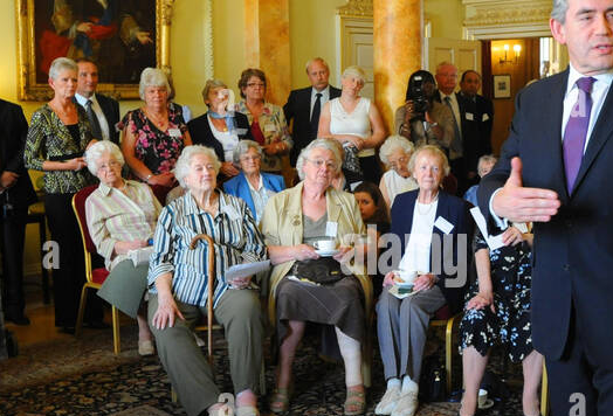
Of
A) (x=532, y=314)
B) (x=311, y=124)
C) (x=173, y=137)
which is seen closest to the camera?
(x=532, y=314)

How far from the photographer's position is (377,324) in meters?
5.45

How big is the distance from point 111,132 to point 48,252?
1138mm

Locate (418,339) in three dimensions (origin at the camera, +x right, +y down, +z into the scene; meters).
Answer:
(0.61, 0.72, 5.12)

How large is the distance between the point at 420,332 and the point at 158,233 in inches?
60.8

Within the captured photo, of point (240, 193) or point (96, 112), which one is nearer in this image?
point (240, 193)

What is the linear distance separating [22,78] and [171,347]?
4.81m

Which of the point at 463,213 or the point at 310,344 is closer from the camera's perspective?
the point at 463,213

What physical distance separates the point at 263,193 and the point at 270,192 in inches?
5.9

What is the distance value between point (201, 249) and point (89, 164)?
1.30 meters

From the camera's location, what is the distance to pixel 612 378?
244 cm

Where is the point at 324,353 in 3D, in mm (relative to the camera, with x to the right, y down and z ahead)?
(109, 857, 5572)

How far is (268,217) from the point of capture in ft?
18.6

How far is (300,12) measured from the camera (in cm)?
1099

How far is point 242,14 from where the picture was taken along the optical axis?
34.7ft

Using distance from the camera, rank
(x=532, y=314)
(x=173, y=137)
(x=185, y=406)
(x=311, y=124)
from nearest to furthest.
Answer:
(x=532, y=314) → (x=185, y=406) → (x=173, y=137) → (x=311, y=124)

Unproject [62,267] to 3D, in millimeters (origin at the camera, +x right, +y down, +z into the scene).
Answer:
(-1769, 448, 7196)

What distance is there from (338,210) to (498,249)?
1.08 m

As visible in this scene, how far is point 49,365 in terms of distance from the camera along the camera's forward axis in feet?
20.3

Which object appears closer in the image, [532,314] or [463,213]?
[532,314]

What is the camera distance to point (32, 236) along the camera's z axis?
30.1ft

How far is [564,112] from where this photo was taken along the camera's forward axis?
8.35 feet

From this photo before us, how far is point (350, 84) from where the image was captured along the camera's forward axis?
8304 millimetres
